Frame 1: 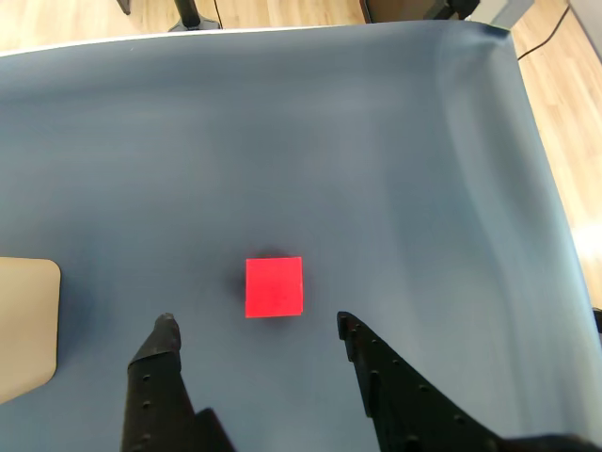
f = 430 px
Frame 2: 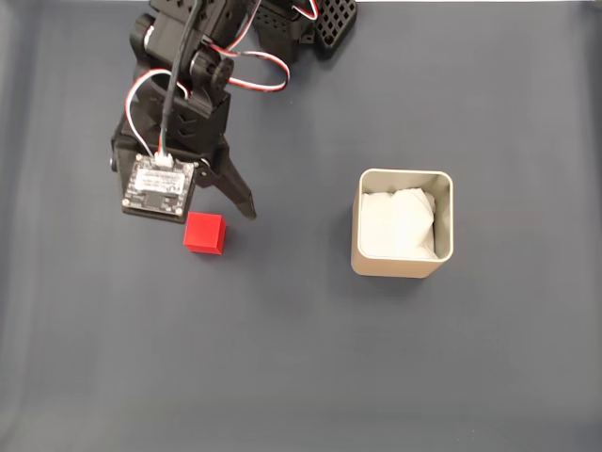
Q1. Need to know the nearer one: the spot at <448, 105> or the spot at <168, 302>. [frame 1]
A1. spot at <168, 302>

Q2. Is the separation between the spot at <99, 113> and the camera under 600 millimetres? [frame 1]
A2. yes

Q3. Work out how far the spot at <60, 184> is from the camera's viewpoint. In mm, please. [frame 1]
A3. 228

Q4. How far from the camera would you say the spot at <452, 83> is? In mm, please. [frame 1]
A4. 275

